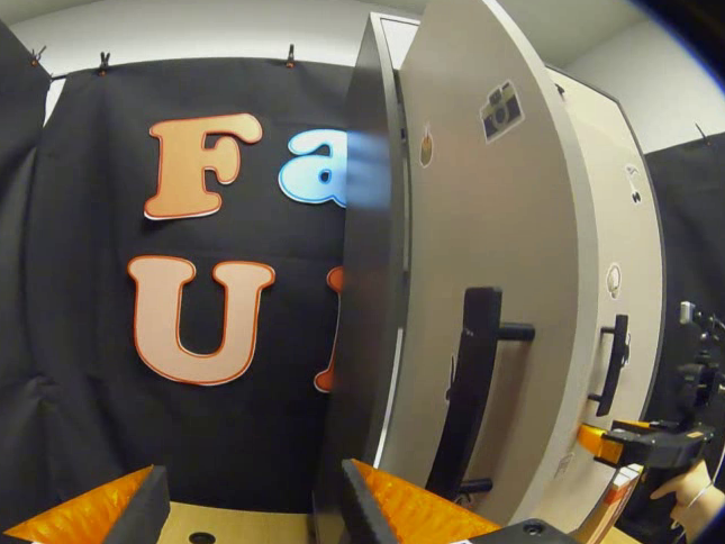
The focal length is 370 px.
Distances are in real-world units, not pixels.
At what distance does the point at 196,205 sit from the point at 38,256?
39.9 centimetres

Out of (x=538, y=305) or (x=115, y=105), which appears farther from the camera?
(x=115, y=105)

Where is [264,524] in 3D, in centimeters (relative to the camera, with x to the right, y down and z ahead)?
(-18.6, 69.7, 65.3)

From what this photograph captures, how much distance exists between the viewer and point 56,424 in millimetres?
527

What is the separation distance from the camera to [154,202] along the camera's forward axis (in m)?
0.72

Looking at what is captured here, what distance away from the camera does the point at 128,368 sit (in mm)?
667

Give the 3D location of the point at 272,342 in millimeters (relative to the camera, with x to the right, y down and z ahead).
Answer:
(-192, 174, 748)

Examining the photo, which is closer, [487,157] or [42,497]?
[487,157]

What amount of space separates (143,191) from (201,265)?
0.26 meters

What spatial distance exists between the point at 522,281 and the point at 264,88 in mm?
945

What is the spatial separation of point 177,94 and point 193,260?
557mm

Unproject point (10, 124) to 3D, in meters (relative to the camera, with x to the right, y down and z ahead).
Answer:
(-0.782, -0.462, 0.481)

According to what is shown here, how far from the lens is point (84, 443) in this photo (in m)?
0.59

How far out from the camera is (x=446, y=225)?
316mm

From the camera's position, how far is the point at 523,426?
17.0 centimetres

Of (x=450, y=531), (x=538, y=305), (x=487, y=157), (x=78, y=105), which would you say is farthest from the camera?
(x=78, y=105)

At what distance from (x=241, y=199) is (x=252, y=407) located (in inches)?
21.47

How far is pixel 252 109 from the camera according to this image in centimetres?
84.0

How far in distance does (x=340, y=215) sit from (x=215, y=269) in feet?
1.03

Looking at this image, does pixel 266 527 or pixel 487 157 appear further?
pixel 266 527

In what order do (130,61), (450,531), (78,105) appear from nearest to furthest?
(450,531) < (78,105) < (130,61)

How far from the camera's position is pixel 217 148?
779mm

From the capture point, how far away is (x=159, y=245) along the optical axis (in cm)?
71.1
